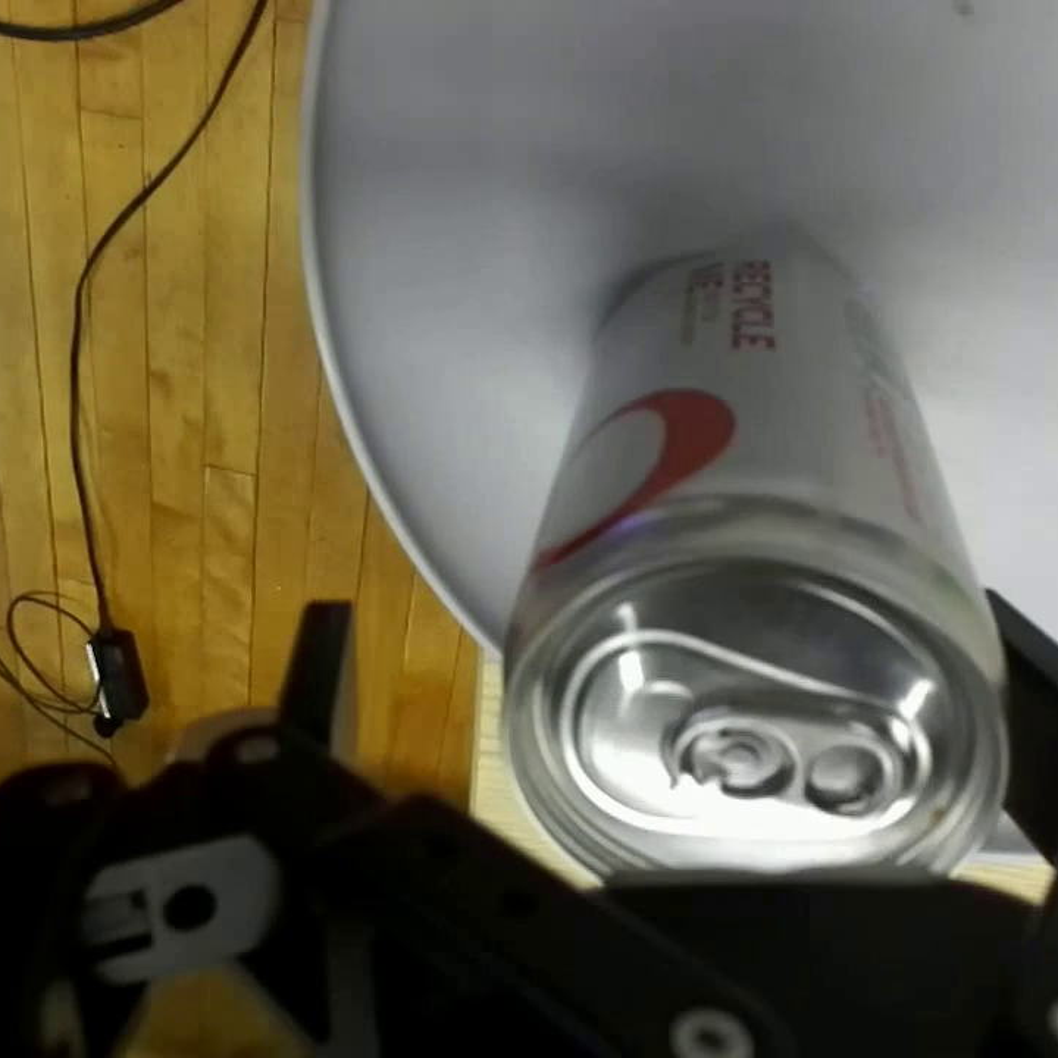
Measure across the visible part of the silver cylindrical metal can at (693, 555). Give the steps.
Real size ≈ 5.0 cm
Edge pixels: (534, 558), (963, 551)
Size in the image = √((963 − 534)² + (558 − 551)²) = 429 px
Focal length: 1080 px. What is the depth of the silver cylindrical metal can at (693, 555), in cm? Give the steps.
Depth = focal length × real size / size in the image = 1080 × 5.0 / 429 = 12.6 cm
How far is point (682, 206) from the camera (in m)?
0.190
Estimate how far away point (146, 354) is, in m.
1.158
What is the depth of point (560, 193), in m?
0.190
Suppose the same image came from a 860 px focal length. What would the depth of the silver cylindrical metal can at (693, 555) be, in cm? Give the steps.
Depth = focal length × real size / size in the image = 860 × 5.0 / 429 = 10.0 cm
